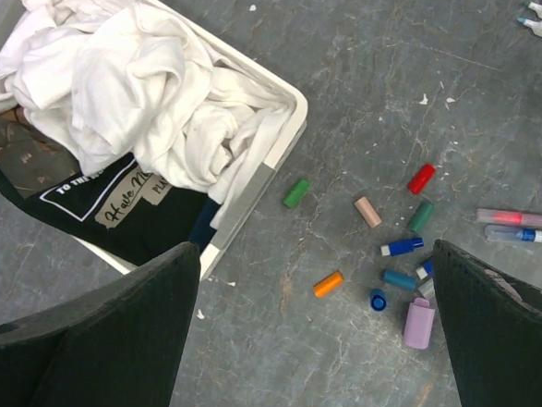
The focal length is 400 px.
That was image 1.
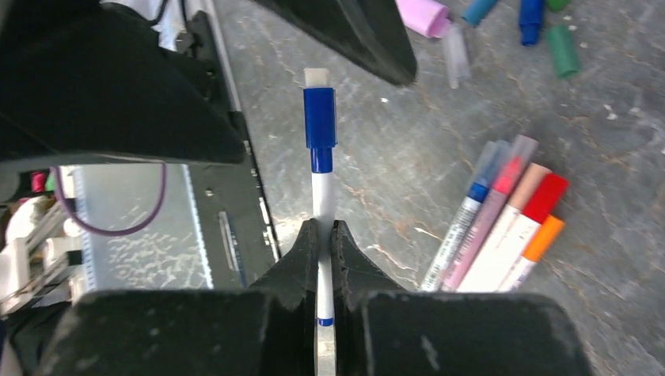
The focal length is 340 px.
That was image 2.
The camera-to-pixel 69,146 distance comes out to 0.11 m.
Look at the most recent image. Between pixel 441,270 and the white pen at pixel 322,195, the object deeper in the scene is pixel 441,270.
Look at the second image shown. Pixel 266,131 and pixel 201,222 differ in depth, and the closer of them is pixel 266,131.
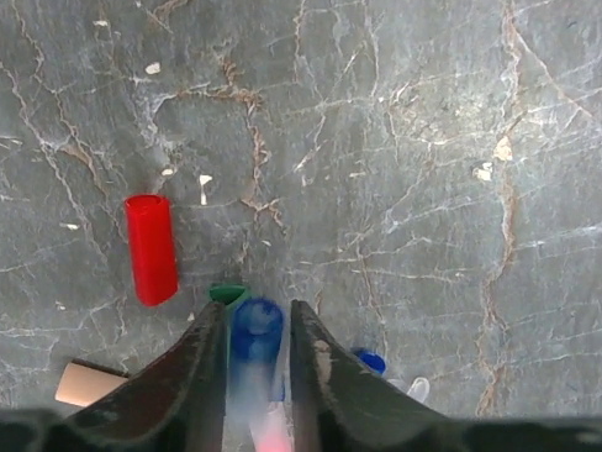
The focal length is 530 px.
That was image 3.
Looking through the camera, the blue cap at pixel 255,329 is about 0.16 m away.
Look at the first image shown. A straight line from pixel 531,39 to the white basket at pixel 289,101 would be 0.25 m long.
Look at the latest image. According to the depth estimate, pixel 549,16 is 0.13 m from the camera.
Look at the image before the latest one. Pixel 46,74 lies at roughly 0.11 m from the camera.
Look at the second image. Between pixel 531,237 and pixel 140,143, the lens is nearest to pixel 140,143.
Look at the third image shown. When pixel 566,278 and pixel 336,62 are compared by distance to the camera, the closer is pixel 336,62.
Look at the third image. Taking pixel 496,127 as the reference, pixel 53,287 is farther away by 0.02 m.
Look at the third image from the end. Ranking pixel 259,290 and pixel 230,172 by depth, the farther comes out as pixel 259,290.
